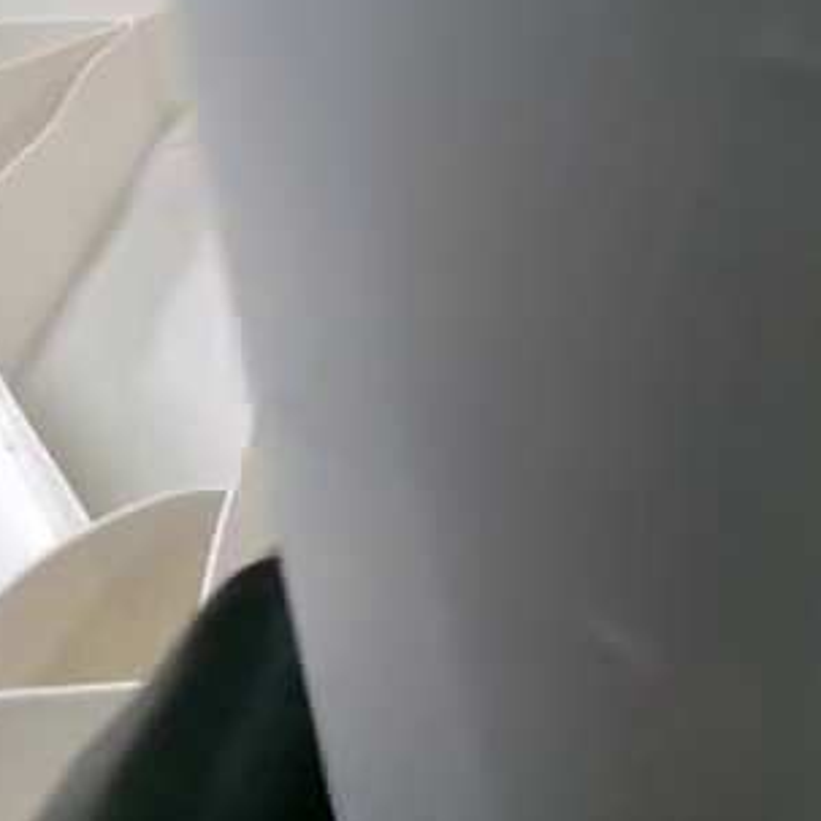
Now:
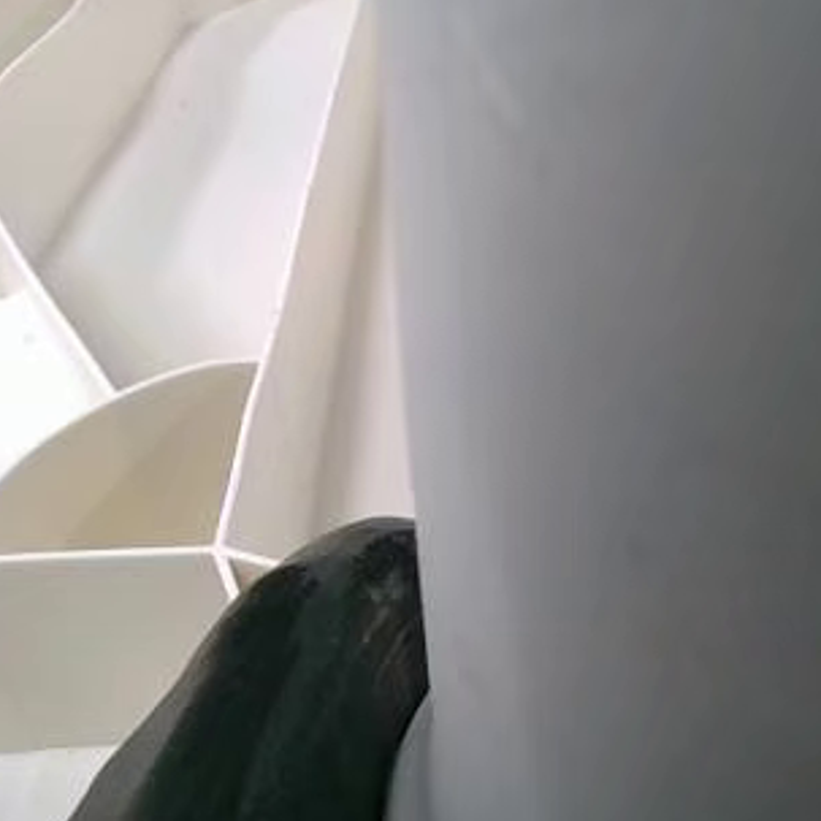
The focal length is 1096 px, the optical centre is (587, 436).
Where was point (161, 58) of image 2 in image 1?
[141, 157]
